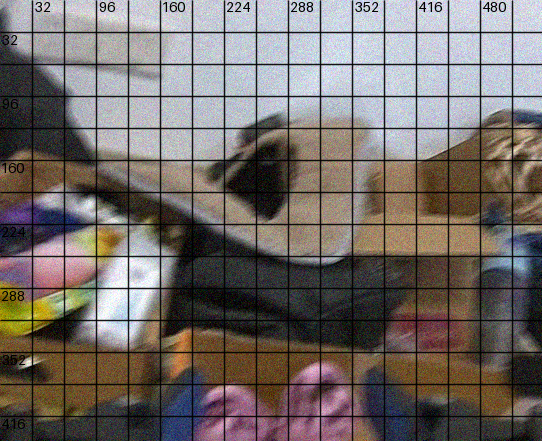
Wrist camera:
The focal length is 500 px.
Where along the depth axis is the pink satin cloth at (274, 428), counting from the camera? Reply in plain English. Measured from the camera, the pink satin cloth at (274, 428) is 32.0 cm away.
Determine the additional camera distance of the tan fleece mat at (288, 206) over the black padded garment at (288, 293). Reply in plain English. The depth of the tan fleece mat at (288, 206) exceeds that of the black padded garment at (288, 293) by 13.3 cm.
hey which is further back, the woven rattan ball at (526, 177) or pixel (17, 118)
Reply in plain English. Between the woven rattan ball at (526, 177) and pixel (17, 118), the object deeper in the scene is the woven rattan ball at (526, 177).
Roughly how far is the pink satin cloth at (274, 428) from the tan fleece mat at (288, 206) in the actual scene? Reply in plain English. The pink satin cloth at (274, 428) and the tan fleece mat at (288, 206) are 28.6 cm apart.
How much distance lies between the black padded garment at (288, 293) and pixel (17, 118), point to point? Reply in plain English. A string stretched from the black padded garment at (288, 293) to pixel (17, 118) would measure 44.1 cm.
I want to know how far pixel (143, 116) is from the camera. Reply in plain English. The z-distance from the camera to pixel (143, 116) is 84.7 cm.
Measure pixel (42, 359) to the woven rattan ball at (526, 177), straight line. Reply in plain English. A string stretched from pixel (42, 359) to the woven rattan ball at (526, 177) would measure 77.1 cm.
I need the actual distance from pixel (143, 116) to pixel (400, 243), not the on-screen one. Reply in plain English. In the real scene, pixel (143, 116) and pixel (400, 243) are separated by 54.4 cm, point to point.
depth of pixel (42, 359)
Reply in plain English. The distance from the camera to pixel (42, 359) comes out to 30.1 cm.
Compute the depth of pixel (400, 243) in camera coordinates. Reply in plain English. The z-distance from the camera to pixel (400, 243) is 49.7 cm.
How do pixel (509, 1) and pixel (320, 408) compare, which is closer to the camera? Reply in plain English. Between pixel (509, 1) and pixel (320, 408), the one more in the foreground is pixel (320, 408).
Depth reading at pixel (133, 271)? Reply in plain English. The camera sees pixel (133, 271) at a depth of 33.2 cm.
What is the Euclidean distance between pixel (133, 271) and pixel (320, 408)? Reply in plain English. The distance of pixel (133, 271) from pixel (320, 408) is about 16.0 cm.
